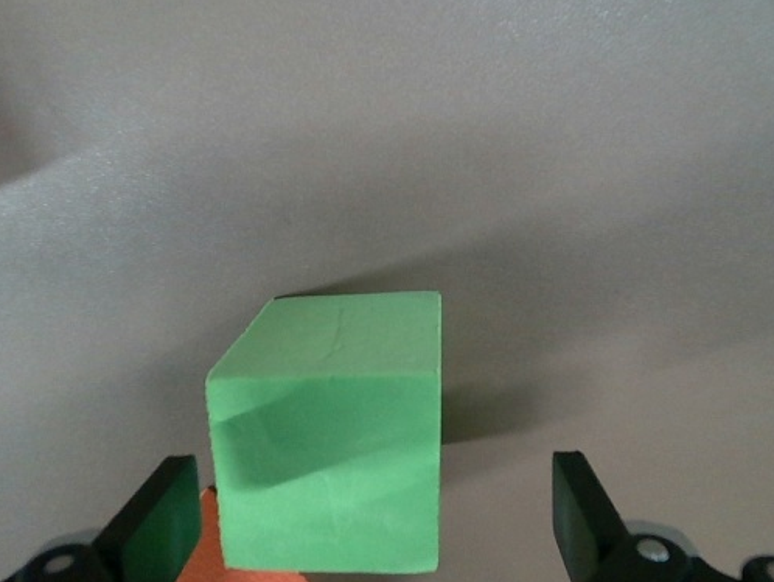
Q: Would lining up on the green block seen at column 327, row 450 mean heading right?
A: no
